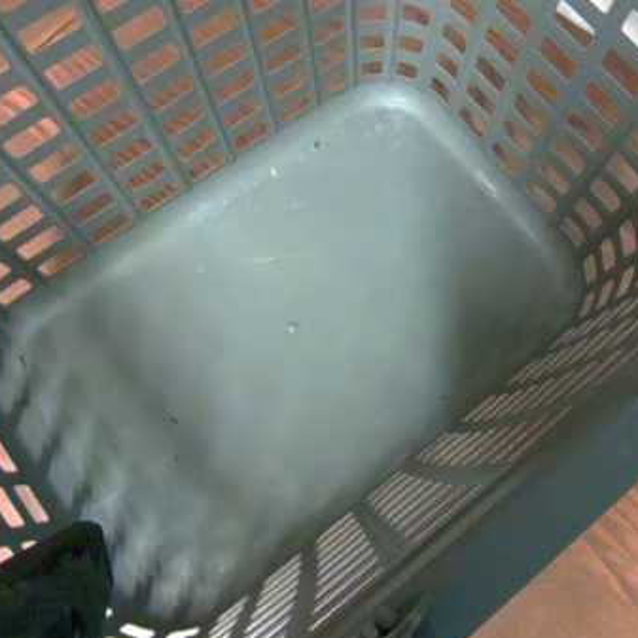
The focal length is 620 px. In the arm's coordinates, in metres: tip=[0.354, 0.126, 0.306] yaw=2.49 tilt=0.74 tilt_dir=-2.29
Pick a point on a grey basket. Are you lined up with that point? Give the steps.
Grey basket: at (561, 178)
Going straight down, the gripper lands at: (348, 531)
Offset right in the image ≈ 0.128 m
Offset up in the image ≈ 0.212 m
Image right, in the arm's axes = (cos(yaw), sin(yaw)) = (cos(2.49), sin(2.49)) = (-0.795, 0.606)
Image up, in the arm's axes = (-sin(yaw), cos(yaw)) = (-0.606, -0.795)
Move = offset right × image right + offset up × image up = 0.128 × (-0.795, 0.606) + 0.212 × (-0.606, -0.795) = (-0.230, -0.091) m
New position = tip + move = (0.354, 0.126) + (-0.230, -0.091) = (0.124, 0.035) m
Length of the move = √((-0.230)² + (-0.091)²) = 0.247 m
Lined up (within 0.02 m)? 0.247 ≥ 0.02, so no
